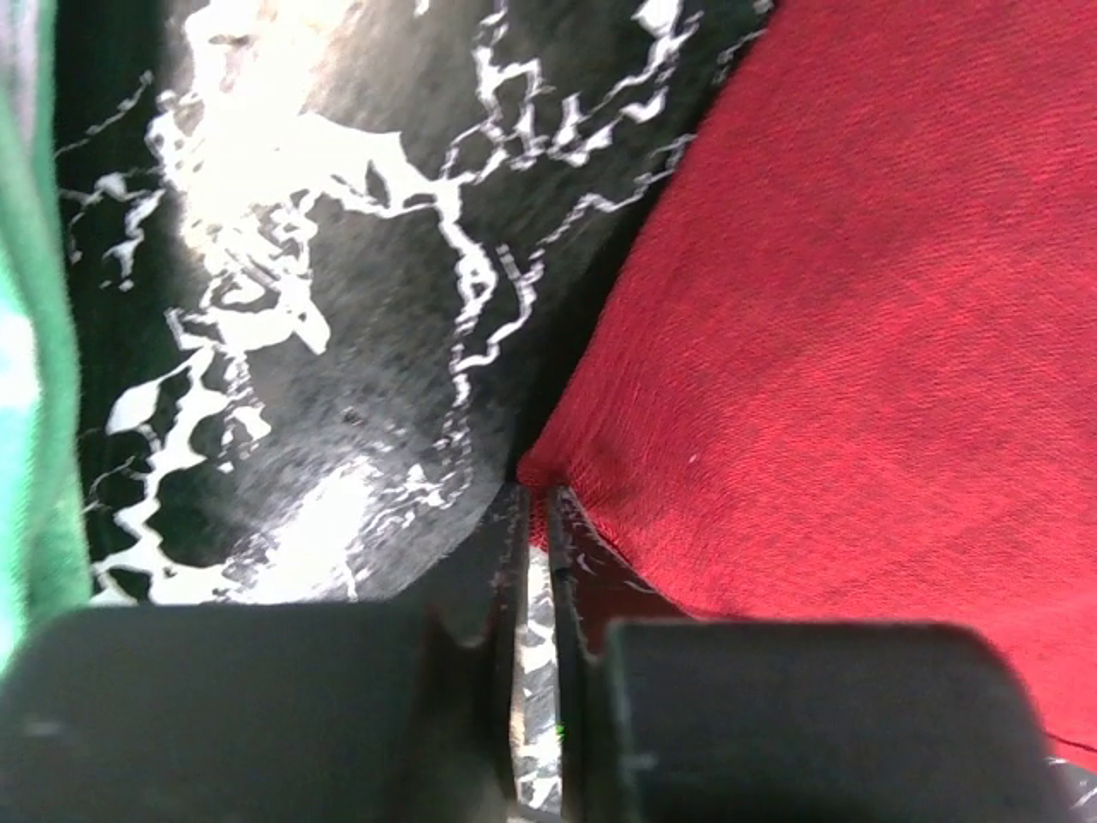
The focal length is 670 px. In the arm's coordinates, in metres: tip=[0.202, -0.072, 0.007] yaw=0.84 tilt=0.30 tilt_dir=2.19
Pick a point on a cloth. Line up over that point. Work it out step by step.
Cloth: at (825, 415)
Spot straight below the gripper: (542, 504)
Offset right in the image ≈ 0.061 m
Offset up in the image ≈ 0.021 m
Image right, in the arm's axes = (cos(yaw), sin(yaw)) = (cos(0.84), sin(0.84)) = (0.667, 0.745)
Image up, in the arm's axes = (-sin(yaw), cos(yaw)) = (-0.745, 0.667)
Move = offset right × image right + offset up × image up = 0.061 × (0.667, 0.745) + 0.021 × (-0.745, 0.667) = (0.025, 0.059) m
Target = tip + move = (0.202, -0.072) + (0.025, 0.059) = (0.227, -0.013) m
Length of the move = √(0.025² + 0.059²) = 0.064 m
Lined up before moving (within 0.02 m)? 0.064 ≥ 0.02, so no
